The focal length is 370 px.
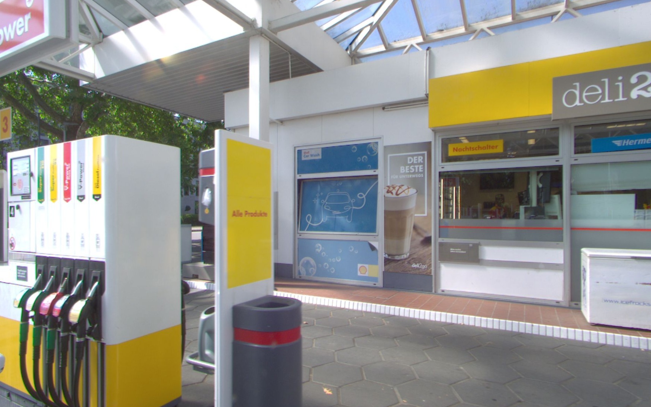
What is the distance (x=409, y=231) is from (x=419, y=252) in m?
0.40

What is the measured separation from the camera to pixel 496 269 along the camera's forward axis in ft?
19.7

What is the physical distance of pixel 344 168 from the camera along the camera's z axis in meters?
7.40

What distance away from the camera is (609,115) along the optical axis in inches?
200

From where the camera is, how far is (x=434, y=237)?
6502 millimetres

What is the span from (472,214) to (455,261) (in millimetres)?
5154

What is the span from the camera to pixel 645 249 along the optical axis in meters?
5.08

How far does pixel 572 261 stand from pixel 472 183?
5.67m

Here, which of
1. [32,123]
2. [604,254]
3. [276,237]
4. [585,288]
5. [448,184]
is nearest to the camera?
[276,237]

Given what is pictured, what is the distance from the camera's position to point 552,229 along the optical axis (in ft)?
18.5

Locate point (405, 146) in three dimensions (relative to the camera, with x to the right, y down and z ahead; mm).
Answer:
(1475, -1022, 6787)

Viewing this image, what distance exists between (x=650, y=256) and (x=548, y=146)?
13.1ft

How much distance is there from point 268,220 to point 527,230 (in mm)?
5156

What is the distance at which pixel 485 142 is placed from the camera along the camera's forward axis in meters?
7.52

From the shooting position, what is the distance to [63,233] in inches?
92.4

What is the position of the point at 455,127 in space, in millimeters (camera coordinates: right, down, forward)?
(2255, -1252, 6323)

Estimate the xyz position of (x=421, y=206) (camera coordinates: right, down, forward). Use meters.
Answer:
(1.74, 0.06, 6.61)

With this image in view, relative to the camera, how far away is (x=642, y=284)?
173 inches

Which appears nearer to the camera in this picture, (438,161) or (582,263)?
(582,263)

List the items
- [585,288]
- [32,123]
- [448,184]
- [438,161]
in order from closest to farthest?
[585,288], [438,161], [448,184], [32,123]

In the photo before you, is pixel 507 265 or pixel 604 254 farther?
pixel 507 265

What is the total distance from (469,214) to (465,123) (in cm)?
558

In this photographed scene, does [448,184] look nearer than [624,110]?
No
